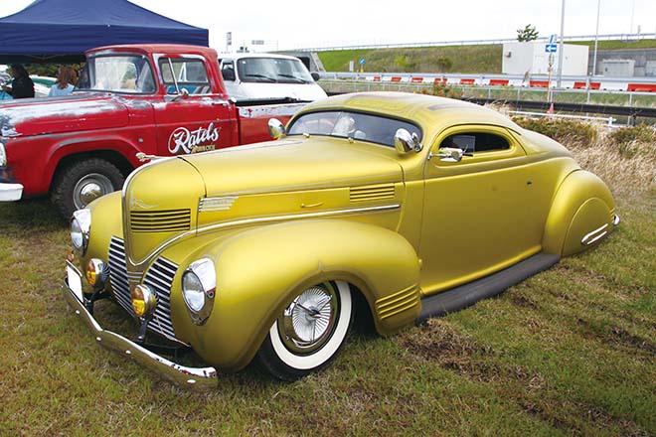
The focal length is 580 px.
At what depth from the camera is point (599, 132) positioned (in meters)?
10.4

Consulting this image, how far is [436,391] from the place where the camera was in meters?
3.20

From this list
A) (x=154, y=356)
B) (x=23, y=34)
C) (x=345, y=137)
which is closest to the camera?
(x=154, y=356)

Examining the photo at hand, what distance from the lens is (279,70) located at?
11805mm

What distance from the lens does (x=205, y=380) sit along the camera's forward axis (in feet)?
9.06

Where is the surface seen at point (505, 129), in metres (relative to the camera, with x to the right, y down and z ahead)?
(1.40, -0.70, 4.55)

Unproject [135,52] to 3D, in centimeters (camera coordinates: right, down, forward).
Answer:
(-226, -196, 676)

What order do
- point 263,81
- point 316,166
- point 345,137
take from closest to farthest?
point 316,166, point 345,137, point 263,81

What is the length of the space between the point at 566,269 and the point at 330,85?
25.0m

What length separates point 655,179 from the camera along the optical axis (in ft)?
28.1

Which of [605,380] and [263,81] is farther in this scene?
[263,81]

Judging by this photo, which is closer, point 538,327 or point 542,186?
point 538,327

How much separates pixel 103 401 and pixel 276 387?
0.92 metres

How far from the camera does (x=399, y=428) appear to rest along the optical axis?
2.91 m

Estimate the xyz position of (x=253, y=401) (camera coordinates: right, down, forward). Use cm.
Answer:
(-40, 98, 309)

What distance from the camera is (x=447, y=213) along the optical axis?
4012mm

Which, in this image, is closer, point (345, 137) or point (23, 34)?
point (345, 137)

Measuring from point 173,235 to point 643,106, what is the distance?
51.6 feet

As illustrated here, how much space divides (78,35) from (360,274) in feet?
27.1

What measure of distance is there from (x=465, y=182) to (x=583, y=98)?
18017 mm

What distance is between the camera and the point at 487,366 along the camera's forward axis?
3.46m

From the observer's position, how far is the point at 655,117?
13.0 m

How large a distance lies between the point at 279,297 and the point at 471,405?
3.91 feet
